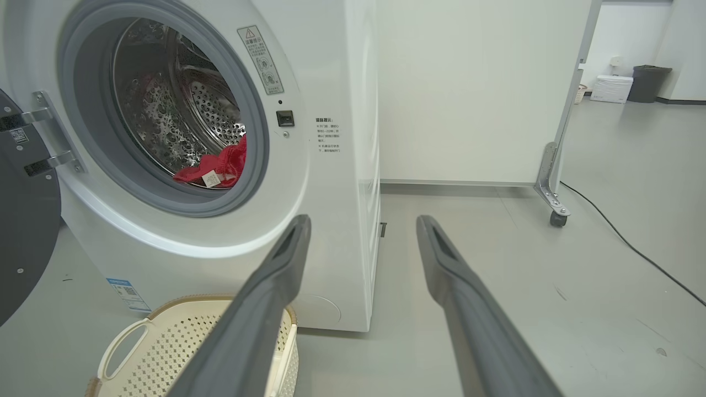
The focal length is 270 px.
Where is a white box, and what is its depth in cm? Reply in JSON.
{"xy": [611, 89], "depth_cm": 215.7}
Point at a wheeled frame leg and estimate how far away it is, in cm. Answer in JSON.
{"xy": [560, 211], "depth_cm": 81.8}
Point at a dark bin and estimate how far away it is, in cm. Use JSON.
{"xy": [648, 75], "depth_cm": 200.9}
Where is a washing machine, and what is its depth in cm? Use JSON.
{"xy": [150, 83], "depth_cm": 57.1}
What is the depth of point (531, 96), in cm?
78.6
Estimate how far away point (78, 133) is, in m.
0.397
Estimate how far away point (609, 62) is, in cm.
222.2
